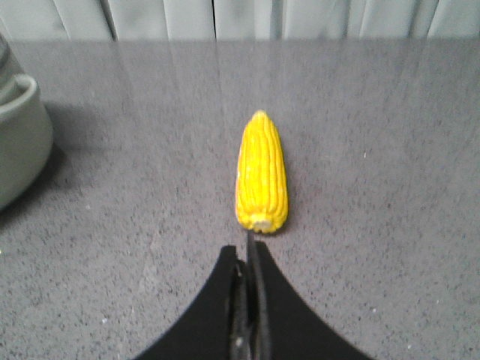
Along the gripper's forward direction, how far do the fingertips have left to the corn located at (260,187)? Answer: 226 millimeters
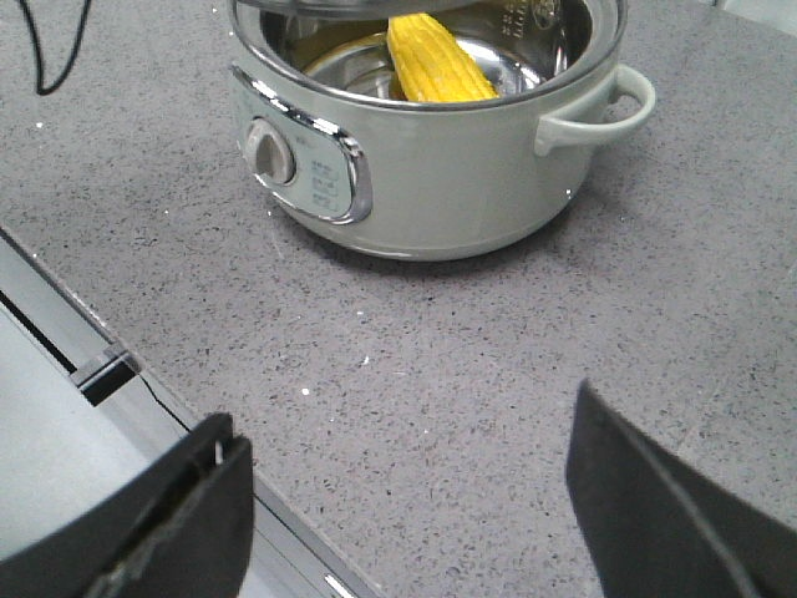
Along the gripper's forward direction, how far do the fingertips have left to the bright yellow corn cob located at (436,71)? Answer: 322 millimeters
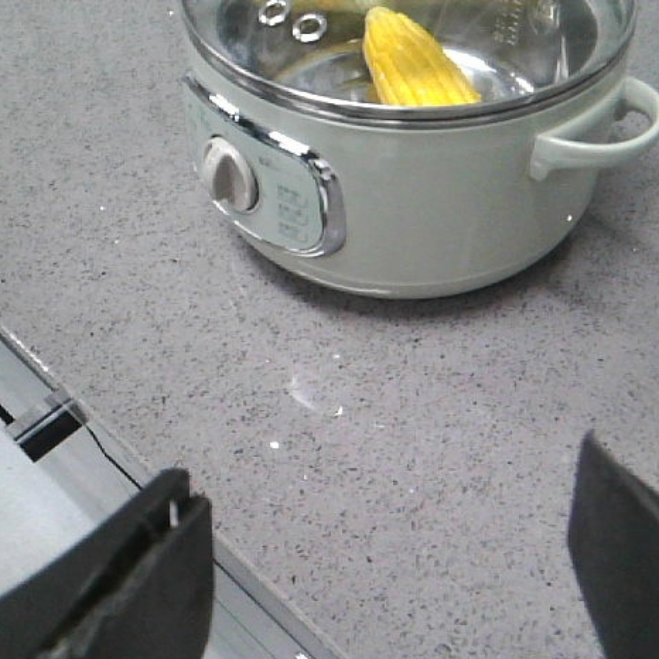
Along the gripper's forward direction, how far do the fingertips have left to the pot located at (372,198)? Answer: 233 millimeters
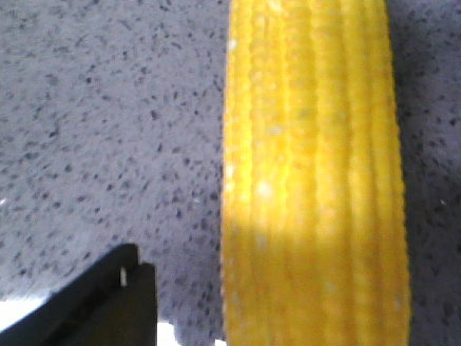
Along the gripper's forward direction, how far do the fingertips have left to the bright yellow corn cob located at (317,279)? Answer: 9 millimeters
